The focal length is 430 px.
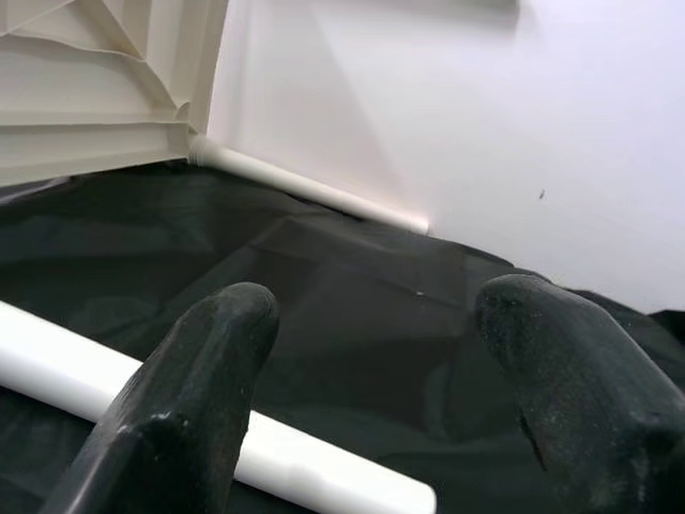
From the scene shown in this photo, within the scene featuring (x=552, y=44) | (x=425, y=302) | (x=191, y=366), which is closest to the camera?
(x=191, y=366)

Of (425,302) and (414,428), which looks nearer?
(414,428)

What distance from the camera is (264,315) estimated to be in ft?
0.29

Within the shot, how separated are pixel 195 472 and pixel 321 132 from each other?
651mm

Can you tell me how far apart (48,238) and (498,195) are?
53.6cm

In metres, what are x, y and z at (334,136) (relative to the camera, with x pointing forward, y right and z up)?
(0.671, -0.008, 0.177)

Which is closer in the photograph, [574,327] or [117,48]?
[574,327]

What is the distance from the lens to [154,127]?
55.6 centimetres

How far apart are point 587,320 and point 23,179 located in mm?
467

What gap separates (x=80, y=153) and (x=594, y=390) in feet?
1.65

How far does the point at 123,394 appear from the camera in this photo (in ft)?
0.21

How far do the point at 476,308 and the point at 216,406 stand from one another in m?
0.06

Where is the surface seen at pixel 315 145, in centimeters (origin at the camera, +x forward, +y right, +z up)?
(68.1, -3.8, 16.7)

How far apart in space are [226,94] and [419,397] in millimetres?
625

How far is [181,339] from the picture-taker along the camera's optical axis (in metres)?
0.07

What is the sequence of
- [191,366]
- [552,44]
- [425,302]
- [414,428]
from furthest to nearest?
[552,44], [425,302], [414,428], [191,366]

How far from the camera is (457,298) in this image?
39.9 cm

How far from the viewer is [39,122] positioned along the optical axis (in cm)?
39.0

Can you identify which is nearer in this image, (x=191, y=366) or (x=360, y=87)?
(x=191, y=366)

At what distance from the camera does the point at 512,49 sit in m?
0.57

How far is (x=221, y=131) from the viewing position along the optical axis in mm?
725

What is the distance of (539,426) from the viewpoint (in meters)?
0.07

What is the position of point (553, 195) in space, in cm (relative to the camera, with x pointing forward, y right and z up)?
(59.2, 29.5, 7.7)
